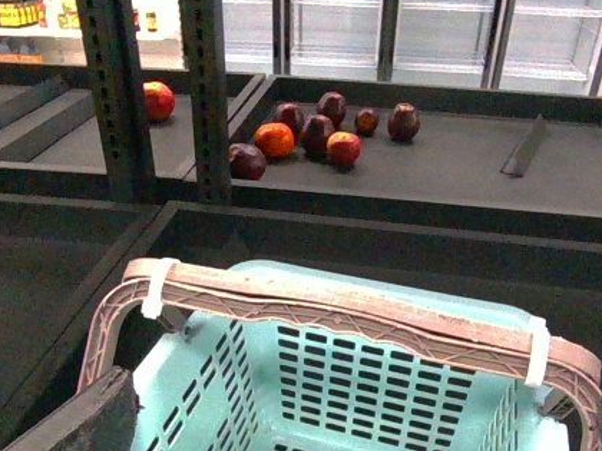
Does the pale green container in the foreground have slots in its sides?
Yes, its sides have rows of slots.
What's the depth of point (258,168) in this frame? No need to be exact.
1.14 m
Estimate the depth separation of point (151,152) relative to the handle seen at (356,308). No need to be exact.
0.68 m
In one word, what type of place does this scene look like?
Supermarket
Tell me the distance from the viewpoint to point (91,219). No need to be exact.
0.93 m
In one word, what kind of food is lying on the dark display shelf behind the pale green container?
Fruit
